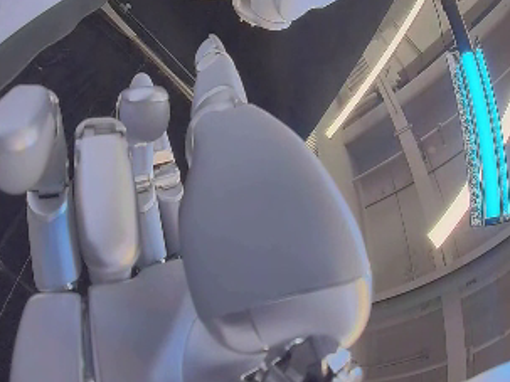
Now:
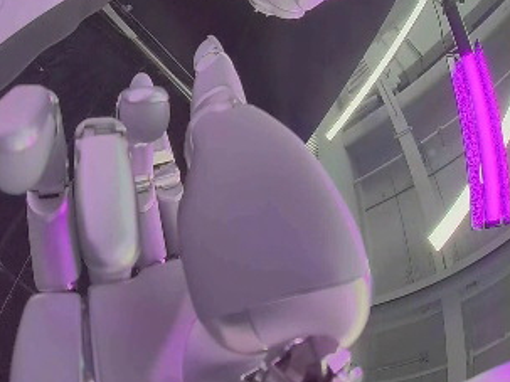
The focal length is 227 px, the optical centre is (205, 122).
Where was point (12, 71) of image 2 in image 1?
[12, 71]
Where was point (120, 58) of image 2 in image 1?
[119, 57]
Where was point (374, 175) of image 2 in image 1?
[374, 173]
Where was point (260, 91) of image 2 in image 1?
[260, 90]
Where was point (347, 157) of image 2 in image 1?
[347, 155]
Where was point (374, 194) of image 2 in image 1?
[374, 191]
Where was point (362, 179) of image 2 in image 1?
[362, 176]
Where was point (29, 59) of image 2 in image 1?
[28, 59]
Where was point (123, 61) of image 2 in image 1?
[123, 60]
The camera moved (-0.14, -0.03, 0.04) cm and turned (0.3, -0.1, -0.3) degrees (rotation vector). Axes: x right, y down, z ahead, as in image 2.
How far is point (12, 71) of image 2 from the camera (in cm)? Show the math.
Match in image 1: (12, 71)
Lens distortion: too large to triangulate
Estimated depth ≈ 22.1 cm
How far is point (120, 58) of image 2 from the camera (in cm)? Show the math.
Match in image 1: (119, 57)
Lens distortion: too large to triangulate
Estimated depth ≈ 86.7 cm
